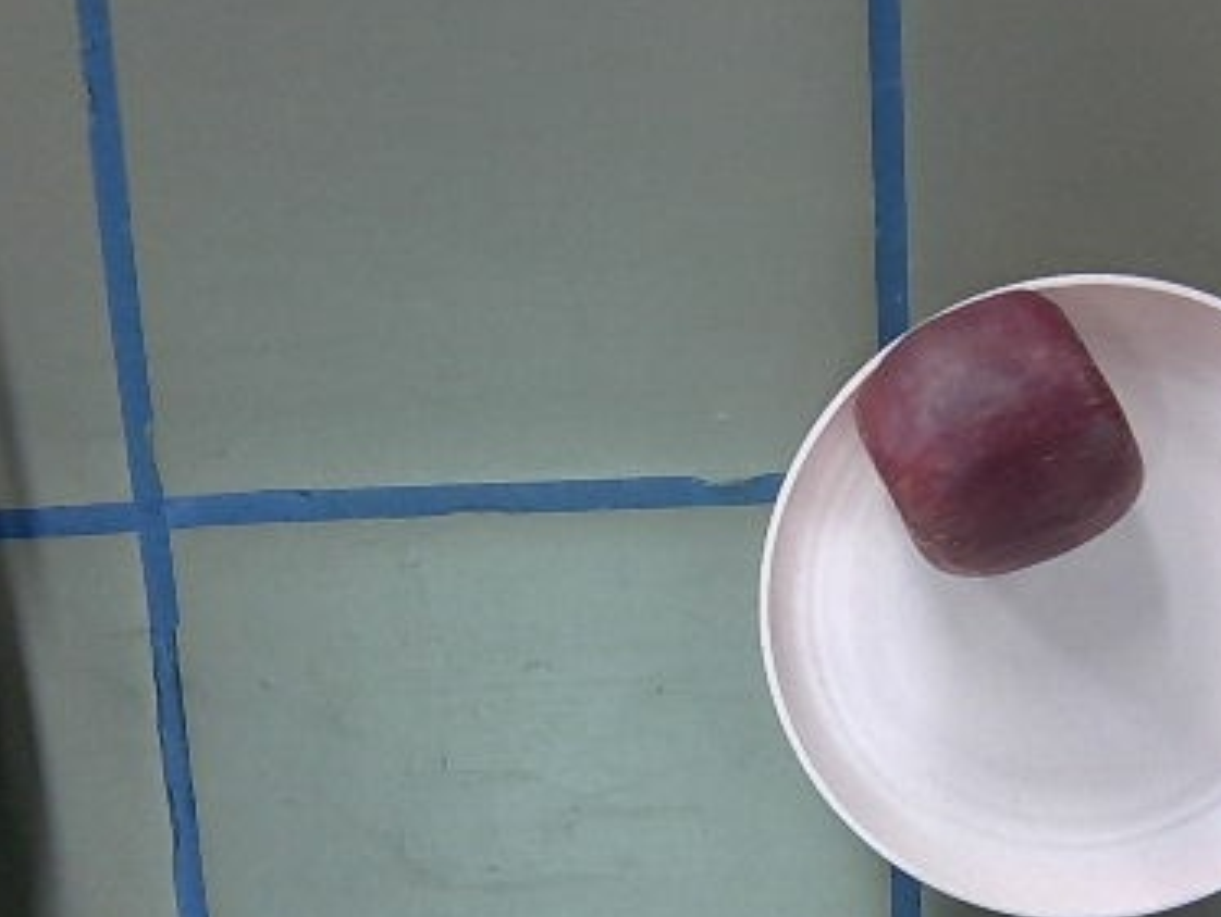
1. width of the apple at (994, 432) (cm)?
6.4
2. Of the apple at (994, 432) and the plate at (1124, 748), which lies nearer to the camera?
apple
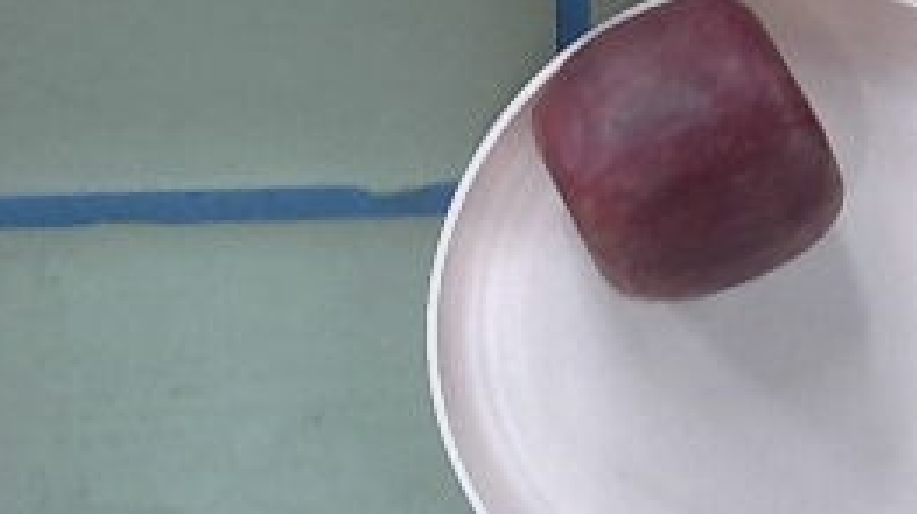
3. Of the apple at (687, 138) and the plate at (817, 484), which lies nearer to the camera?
apple
